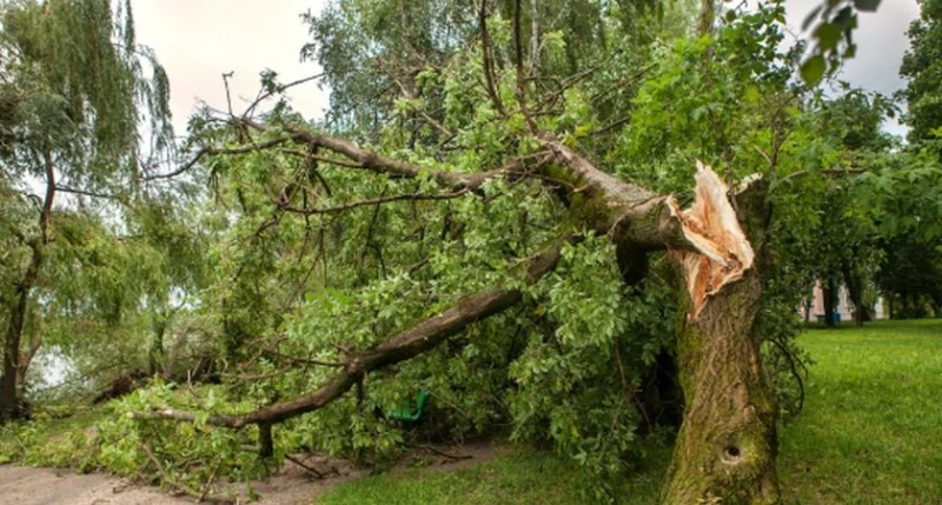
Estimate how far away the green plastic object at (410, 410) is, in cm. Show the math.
Endpoints: (392, 420), (429, 391)
Actual size ≈ 41.9 cm
Size in the image = √((429 − 392)² + (420 − 391)²) = 47 px
Focal length ≈ 710 px
Depth = focal length × actual size / size in the image = 710 × 41.9 / 47 = 633.0 cm
